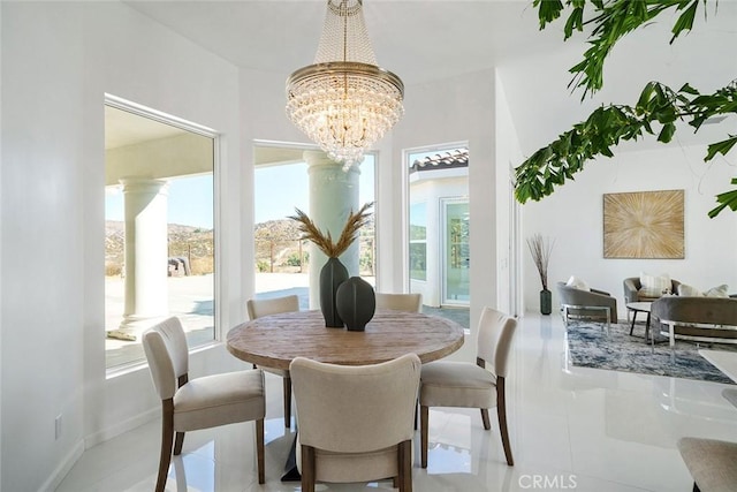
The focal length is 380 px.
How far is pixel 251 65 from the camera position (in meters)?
3.79

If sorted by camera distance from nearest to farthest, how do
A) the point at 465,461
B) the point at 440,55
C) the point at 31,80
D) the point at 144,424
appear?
the point at 31,80, the point at 465,461, the point at 144,424, the point at 440,55

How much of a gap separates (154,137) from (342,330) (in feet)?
7.57

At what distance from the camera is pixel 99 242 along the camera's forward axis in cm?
265

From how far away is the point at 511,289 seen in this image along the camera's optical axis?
588 cm

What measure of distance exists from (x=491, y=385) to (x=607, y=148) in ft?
4.78

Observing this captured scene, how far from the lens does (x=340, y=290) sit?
92.4 inches

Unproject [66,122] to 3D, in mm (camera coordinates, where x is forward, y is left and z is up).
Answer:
(2285, 1827, 745)

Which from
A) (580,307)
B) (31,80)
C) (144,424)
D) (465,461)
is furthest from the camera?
(580,307)

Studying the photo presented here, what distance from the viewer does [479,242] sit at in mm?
3982

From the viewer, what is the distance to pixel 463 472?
2180 millimetres

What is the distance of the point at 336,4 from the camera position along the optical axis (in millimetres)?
2781

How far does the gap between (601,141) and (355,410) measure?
1.40m

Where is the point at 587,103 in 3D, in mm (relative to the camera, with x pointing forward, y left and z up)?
(4867, -2823, 1838)

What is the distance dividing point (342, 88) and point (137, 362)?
2594 millimetres

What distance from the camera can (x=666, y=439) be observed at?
8.28 ft

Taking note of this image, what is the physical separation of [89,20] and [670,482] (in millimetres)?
4557

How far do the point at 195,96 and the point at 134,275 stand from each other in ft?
5.38

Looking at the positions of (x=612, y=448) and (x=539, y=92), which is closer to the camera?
(x=612, y=448)

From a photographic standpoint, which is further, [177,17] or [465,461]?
[177,17]

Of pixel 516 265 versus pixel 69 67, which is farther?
pixel 516 265

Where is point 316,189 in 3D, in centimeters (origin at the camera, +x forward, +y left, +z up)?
(438, 61, 65)

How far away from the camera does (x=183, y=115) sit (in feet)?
10.7
